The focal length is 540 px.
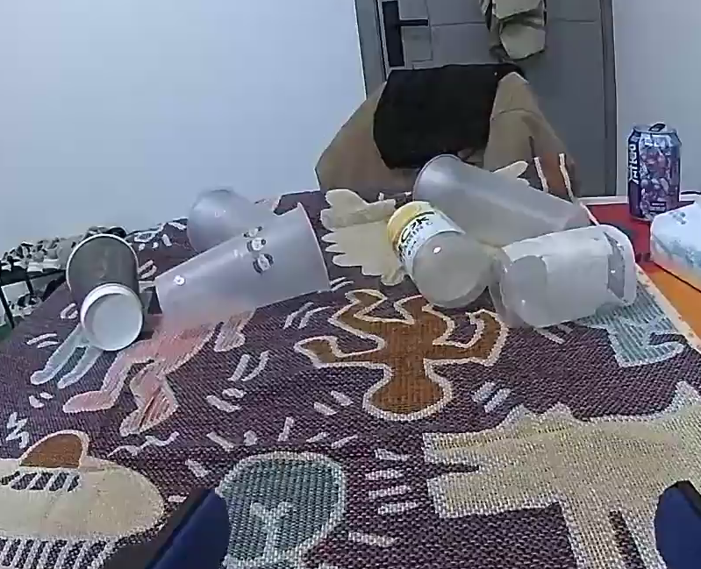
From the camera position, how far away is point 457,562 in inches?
8.83

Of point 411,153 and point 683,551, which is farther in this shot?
point 411,153

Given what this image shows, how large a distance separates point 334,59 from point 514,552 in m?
1.809

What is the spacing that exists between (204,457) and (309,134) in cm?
169.7

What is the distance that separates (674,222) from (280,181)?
1.665 metres

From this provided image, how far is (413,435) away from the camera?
1.011 feet

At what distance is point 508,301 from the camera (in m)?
0.392

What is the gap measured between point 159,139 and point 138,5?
0.537 m

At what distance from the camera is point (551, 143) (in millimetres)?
954

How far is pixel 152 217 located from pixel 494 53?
1415mm

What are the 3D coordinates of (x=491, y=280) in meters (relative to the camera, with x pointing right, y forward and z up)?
(0.110, 0.412, 0.004)

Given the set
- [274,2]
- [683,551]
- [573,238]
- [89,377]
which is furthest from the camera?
[274,2]

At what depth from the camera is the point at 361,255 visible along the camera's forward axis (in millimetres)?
591

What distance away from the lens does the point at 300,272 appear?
1.580ft

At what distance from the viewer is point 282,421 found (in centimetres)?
34.6

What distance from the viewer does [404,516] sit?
256 millimetres

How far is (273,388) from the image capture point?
37.9 centimetres

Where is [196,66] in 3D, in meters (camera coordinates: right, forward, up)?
(-0.580, 1.807, 0.795)

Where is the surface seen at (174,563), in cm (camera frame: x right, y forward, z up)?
(-3.3, 8.2, -4.7)

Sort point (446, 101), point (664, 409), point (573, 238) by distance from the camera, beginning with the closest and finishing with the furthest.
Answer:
point (664, 409), point (573, 238), point (446, 101)

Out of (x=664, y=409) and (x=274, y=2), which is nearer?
(x=664, y=409)

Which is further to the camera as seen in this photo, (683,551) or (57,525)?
(57,525)

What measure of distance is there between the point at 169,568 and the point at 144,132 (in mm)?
2089
